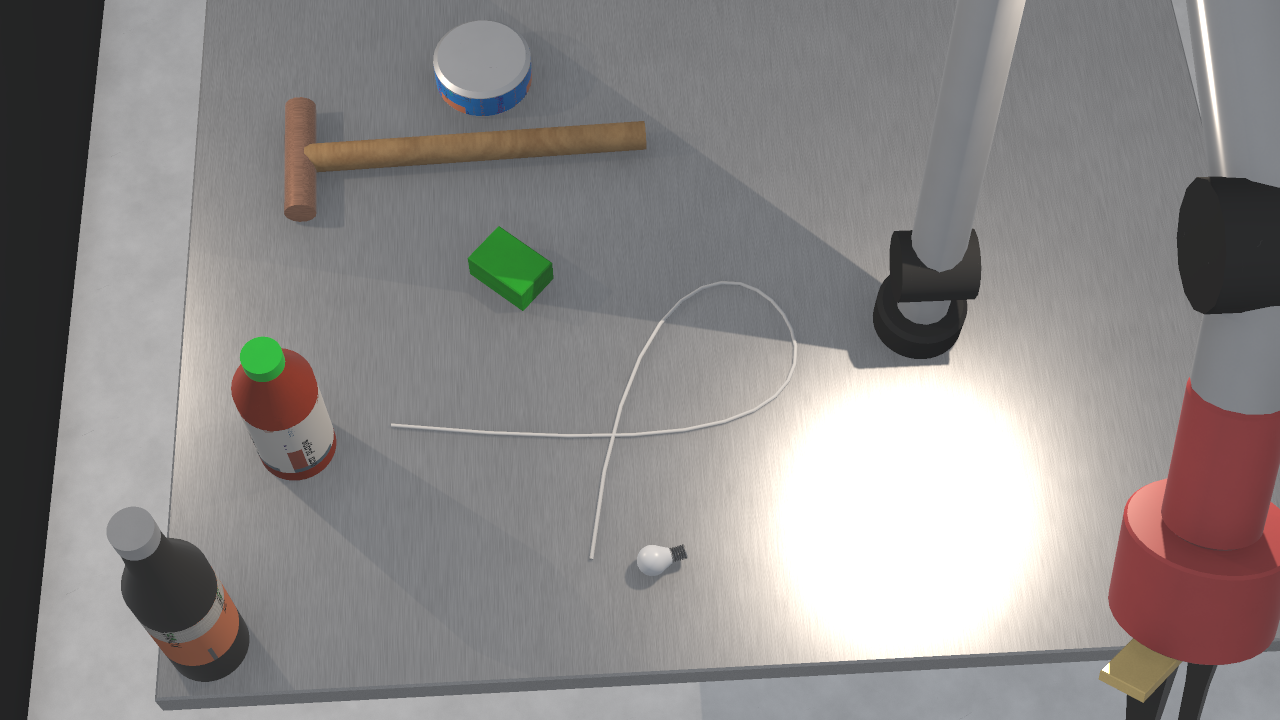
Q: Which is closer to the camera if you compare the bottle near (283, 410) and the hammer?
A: The bottle.
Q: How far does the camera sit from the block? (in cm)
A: Approx. 140 cm.
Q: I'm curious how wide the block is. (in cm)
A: Approx. 6 cm.
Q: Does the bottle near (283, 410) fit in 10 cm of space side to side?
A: Yes.
